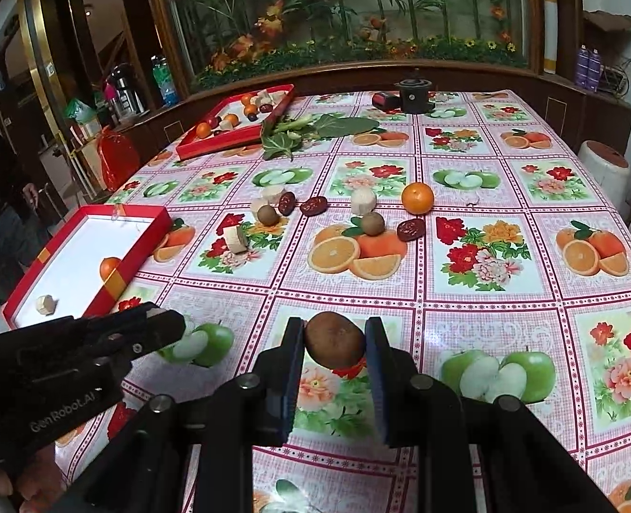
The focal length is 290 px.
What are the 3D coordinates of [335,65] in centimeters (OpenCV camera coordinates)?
(7.9, -84.0, 109.0)

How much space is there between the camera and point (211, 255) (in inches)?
11.69

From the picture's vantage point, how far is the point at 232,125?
55.1 cm

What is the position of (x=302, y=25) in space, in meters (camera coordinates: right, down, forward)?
(-0.078, -1.042, 1.028)

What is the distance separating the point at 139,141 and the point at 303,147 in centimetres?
139.4

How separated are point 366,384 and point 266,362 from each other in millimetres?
113

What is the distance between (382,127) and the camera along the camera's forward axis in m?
0.45

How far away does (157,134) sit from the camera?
1.34 meters

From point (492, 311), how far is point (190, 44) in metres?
1.71

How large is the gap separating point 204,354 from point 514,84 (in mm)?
1433

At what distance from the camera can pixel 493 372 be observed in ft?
0.52

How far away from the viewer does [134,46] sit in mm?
1063

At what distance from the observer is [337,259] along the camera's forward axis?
10.21 inches

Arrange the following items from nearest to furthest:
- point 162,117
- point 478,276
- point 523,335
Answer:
point 523,335, point 478,276, point 162,117

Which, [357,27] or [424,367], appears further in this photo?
[357,27]

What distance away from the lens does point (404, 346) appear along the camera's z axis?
0.623 ft

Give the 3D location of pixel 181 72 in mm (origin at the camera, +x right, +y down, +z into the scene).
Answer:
(-722, -960, 1208)

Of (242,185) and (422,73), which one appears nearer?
(242,185)

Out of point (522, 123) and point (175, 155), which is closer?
point (522, 123)

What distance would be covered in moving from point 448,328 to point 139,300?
294 mm

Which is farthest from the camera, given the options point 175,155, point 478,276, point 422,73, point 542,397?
point 422,73

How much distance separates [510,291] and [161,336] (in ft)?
0.81

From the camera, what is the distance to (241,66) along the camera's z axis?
3.896ft
